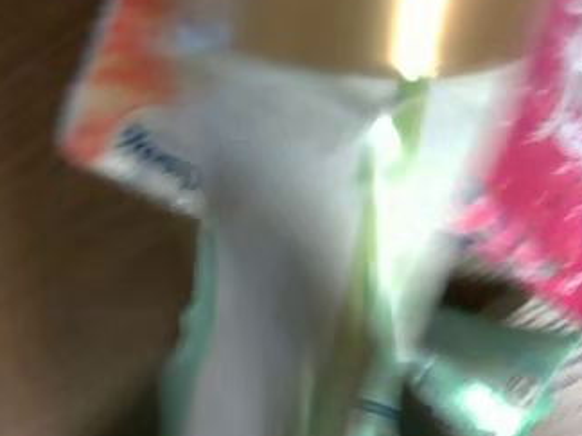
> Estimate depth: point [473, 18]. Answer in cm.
approx. 11.9 centimeters
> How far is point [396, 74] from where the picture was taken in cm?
approx. 12.4 centimeters
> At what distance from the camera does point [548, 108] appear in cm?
approx. 11.9 centimeters
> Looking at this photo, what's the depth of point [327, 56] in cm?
approx. 12.6 centimeters
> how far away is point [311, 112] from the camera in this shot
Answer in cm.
approx. 11.7 centimeters
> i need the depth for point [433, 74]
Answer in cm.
approx. 12.2 centimeters
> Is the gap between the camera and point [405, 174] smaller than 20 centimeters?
yes
